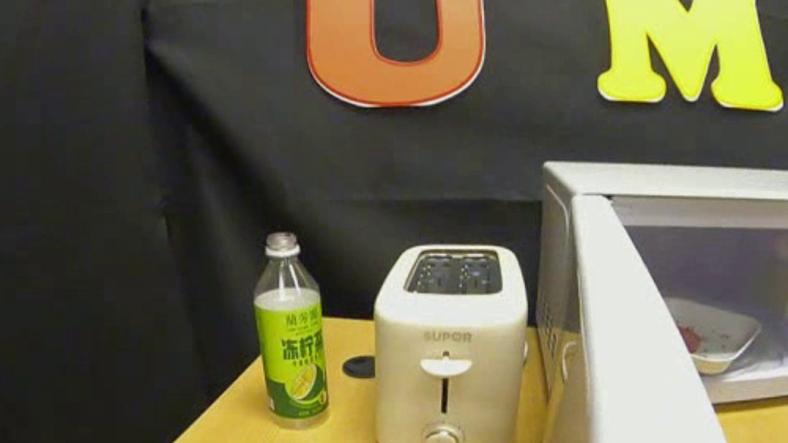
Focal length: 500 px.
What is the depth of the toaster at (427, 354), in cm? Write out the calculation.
True size ≈ 11.1 cm
Opposite edges: (374, 354), (525, 354)
Apparent size = 525 − 374 = 151 px
Depth = focal length × true size ÷ apparent size = 500 × 11.1 ÷ 151 = 36.8 cm
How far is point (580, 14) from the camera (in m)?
0.63
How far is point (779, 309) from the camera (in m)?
0.41
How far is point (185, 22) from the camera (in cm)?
66.4
